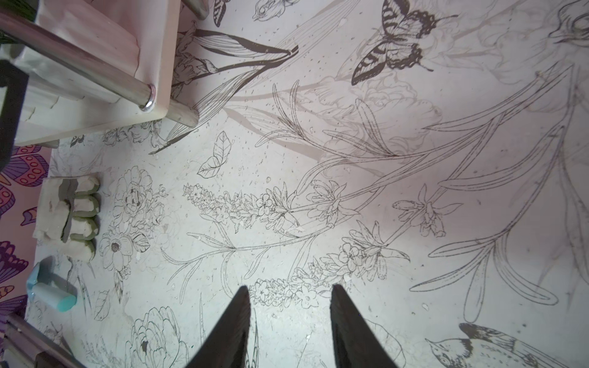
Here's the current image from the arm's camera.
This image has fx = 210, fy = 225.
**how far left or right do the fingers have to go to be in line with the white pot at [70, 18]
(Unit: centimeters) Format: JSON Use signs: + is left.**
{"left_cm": 21.6}

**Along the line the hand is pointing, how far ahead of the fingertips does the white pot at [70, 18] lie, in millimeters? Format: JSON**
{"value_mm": 182}

